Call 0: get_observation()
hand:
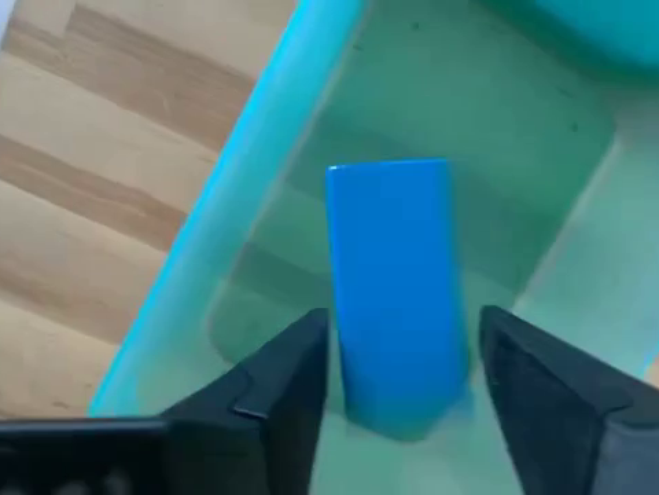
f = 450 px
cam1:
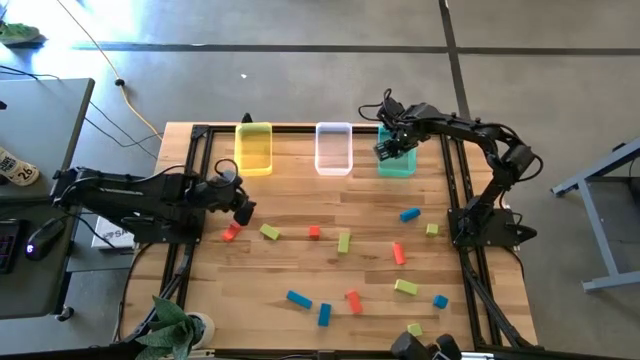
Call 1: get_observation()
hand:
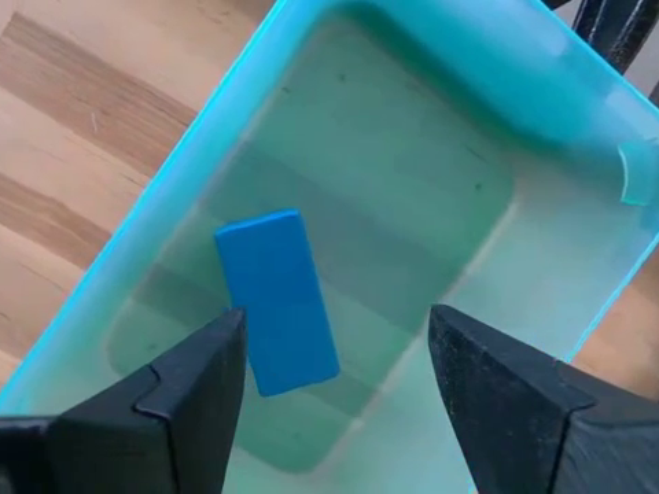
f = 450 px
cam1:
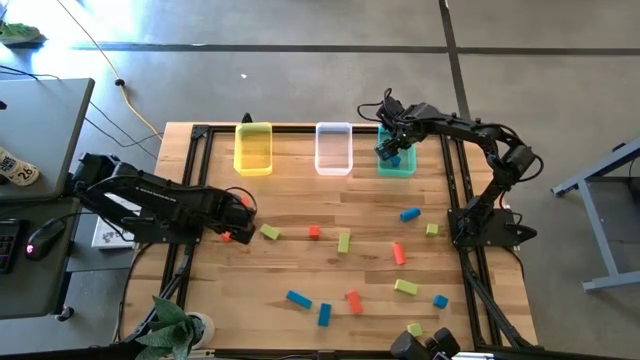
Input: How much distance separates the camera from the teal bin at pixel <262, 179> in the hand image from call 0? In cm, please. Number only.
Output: 17
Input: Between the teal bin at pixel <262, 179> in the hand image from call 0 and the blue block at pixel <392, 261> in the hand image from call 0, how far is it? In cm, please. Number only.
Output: 9
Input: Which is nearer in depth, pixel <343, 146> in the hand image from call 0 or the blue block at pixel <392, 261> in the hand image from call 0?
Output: blue block at pixel <392, 261> in the hand image from call 0
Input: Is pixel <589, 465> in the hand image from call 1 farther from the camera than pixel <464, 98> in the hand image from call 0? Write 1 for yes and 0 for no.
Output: 0
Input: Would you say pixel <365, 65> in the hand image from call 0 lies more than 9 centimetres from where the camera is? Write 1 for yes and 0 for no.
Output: 1
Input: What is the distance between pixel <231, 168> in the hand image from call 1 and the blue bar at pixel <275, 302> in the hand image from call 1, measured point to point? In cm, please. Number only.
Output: 6
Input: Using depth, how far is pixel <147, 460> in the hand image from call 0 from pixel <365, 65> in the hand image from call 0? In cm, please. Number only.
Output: 16
